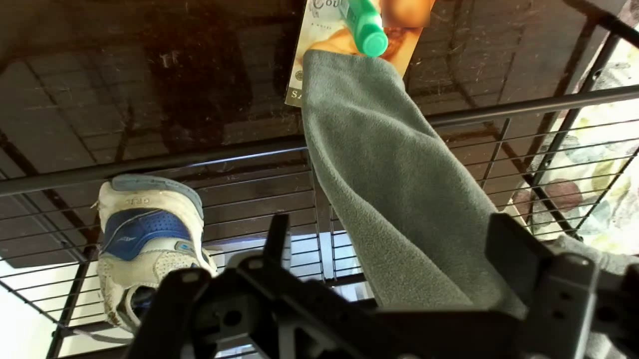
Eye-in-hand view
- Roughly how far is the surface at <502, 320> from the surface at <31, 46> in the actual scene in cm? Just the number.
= 48
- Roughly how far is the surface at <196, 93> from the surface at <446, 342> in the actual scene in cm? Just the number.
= 43
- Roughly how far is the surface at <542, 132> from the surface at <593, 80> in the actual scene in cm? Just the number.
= 10
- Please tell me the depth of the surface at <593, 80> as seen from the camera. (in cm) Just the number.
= 50
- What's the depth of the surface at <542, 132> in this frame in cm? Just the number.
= 58
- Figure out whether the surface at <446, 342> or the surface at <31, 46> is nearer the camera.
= surface at <446, 342>
